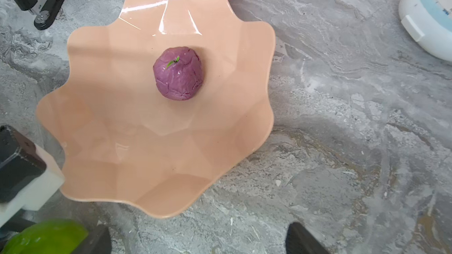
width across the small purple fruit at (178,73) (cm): 5.4
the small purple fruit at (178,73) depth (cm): 23.4
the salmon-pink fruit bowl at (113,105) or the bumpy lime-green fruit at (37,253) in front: bumpy lime-green fruit
